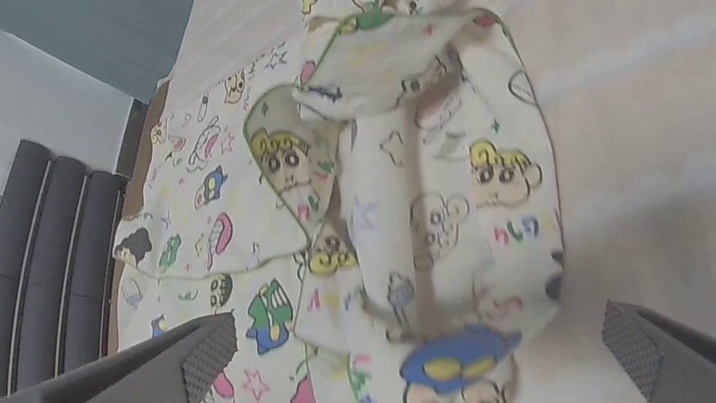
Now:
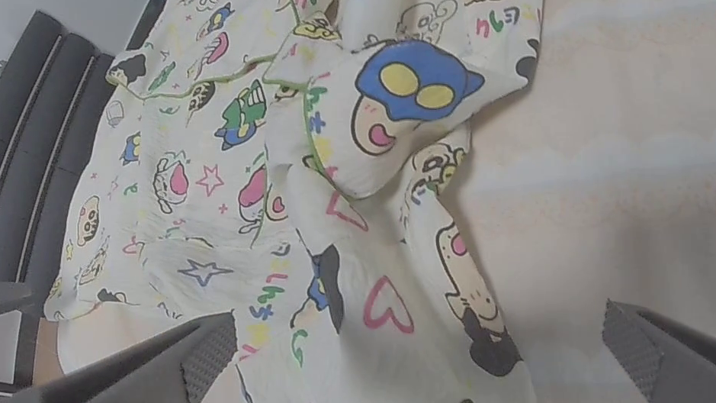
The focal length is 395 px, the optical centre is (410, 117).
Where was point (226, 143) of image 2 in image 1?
[260, 347]
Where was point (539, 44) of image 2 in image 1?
[563, 255]
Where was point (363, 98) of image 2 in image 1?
[410, 384]
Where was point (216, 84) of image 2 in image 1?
[233, 276]
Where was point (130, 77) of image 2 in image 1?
[137, 255]
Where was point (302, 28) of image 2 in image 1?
[316, 262]
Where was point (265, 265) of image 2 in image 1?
out of view
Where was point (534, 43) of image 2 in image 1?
[558, 254]
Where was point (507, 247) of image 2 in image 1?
out of view
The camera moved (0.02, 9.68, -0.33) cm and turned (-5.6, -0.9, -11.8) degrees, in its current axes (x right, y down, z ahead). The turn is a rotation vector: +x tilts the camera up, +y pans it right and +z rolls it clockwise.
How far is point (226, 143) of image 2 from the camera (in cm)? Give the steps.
Same point in image 1: (260, 347)
Lens distortion: too large to triangulate
Depth by eye: about 27.0 cm
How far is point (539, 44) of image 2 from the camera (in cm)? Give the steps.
Same point in image 1: (563, 255)
Lens distortion: too large to triangulate
Depth by eye: about 19.1 cm
